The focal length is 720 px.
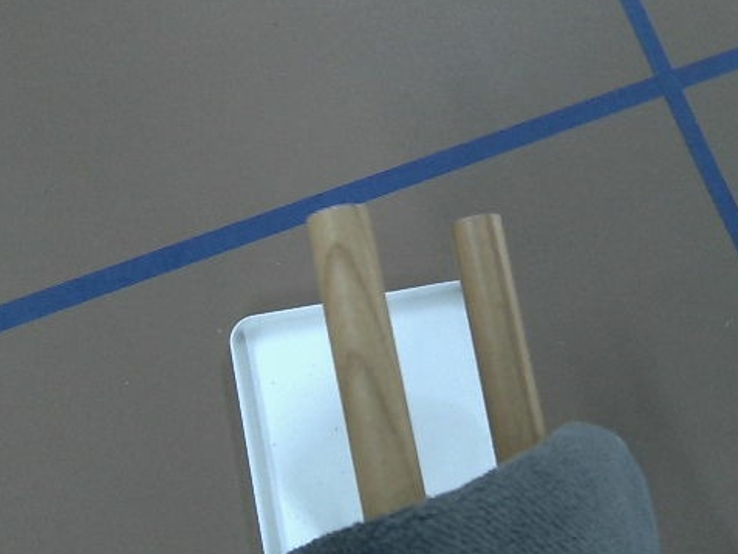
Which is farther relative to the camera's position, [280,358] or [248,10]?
[248,10]

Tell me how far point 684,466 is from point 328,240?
0.22m

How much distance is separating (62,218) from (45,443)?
0.289 ft

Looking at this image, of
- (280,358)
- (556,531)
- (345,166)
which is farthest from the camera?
(345,166)

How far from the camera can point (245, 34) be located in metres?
0.32

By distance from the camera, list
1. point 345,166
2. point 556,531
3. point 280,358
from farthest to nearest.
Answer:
1. point 345,166
2. point 280,358
3. point 556,531

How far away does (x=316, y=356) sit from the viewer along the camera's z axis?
0.29 meters

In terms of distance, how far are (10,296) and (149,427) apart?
0.244 feet

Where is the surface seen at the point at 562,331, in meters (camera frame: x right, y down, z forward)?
(0.083, 0.024, 0.306)

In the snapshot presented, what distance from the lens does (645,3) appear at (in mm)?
345

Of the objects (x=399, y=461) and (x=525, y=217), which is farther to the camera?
(x=525, y=217)

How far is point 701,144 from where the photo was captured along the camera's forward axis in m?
0.33

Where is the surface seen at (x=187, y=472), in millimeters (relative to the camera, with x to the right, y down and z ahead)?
(-70, 76, 277)

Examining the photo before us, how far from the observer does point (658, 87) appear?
0.34m

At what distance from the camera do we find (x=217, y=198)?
30.1cm

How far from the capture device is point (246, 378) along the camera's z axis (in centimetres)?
28.5

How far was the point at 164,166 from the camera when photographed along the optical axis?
0.30 m

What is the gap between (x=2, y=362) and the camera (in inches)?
10.93

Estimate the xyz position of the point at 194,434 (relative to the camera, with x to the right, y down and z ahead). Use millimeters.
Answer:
(-68, 61, 280)

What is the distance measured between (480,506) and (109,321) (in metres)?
0.19

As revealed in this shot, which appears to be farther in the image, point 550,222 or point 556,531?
point 550,222
